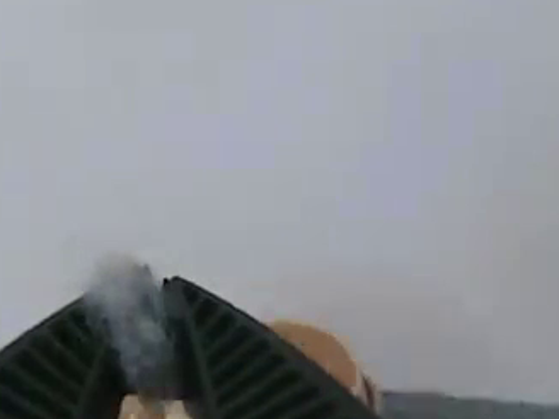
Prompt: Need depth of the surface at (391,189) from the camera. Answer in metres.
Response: Close to 0.468 m.

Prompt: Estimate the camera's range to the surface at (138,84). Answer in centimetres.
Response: The surface at (138,84) sits about 45.6 cm away.

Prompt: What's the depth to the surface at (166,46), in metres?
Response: 0.439 m from the camera.

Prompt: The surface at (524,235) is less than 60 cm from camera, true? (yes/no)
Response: yes

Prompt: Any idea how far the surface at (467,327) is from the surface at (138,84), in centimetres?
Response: ~26.2 cm

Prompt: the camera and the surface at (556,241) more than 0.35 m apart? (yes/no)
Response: yes

